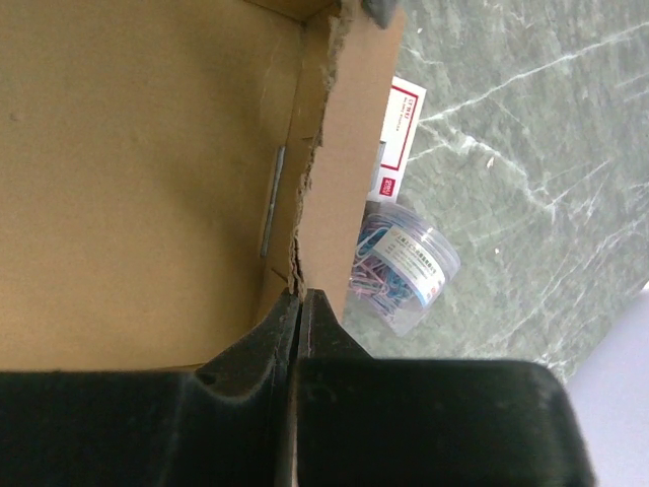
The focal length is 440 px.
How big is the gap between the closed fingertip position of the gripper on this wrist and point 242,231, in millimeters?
85

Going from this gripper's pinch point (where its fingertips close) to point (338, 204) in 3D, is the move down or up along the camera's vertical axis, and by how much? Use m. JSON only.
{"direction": "up", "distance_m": 0.029}

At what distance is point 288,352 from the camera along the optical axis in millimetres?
90

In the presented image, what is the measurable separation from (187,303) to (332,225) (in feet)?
0.389

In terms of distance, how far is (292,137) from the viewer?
0.216 metres

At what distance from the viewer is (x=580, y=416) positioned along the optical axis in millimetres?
541

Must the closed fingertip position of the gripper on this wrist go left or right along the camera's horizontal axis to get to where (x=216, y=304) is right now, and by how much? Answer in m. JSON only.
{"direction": "left", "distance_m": 0.049}

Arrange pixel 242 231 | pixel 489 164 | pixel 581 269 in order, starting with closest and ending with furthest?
pixel 242 231 → pixel 489 164 → pixel 581 269

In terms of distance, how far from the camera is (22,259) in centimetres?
17.0

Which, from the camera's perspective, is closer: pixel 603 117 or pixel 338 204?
pixel 338 204

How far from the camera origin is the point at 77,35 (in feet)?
0.523

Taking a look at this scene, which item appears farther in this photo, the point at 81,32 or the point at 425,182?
the point at 425,182

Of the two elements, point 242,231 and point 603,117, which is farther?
point 603,117

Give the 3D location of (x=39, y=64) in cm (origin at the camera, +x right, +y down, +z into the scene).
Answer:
(-10.2, -6.4, 15.5)

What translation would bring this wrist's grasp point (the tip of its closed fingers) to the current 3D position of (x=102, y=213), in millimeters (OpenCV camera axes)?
(-86, -30, 34)

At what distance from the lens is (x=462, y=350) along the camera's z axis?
0.372 metres

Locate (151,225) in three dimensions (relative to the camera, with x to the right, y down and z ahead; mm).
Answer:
(-77, -8, 196)

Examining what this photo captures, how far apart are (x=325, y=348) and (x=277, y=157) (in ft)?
0.489

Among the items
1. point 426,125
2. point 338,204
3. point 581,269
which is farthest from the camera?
point 581,269

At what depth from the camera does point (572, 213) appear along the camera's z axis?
40.8 cm

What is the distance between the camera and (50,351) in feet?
0.613

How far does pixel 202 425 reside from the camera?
0.039m

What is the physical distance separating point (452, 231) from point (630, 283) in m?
0.361

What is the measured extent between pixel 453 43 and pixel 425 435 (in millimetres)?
282

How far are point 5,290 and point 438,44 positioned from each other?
0.253 m

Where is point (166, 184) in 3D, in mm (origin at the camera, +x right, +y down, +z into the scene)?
(-70, -26, 195)

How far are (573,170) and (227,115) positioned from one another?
32.4 cm
